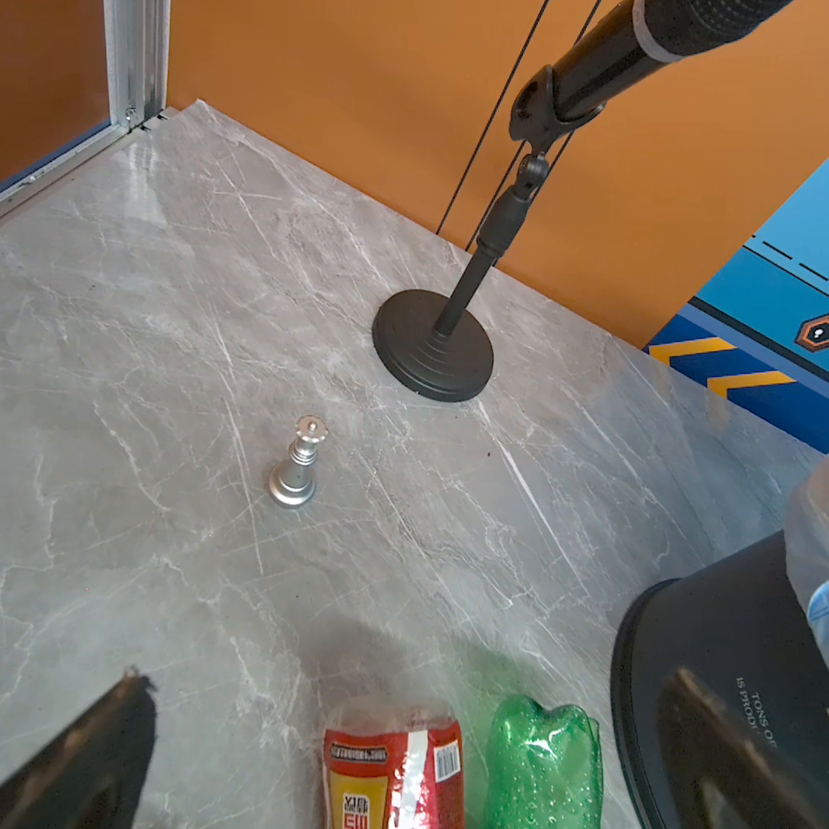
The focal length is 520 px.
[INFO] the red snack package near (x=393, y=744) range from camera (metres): 0.222
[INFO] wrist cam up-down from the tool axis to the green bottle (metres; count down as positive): 0.179
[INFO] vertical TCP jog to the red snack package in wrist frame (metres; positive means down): 0.132
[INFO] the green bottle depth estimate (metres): 0.244
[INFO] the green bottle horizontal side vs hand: right
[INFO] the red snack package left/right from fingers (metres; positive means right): -0.005
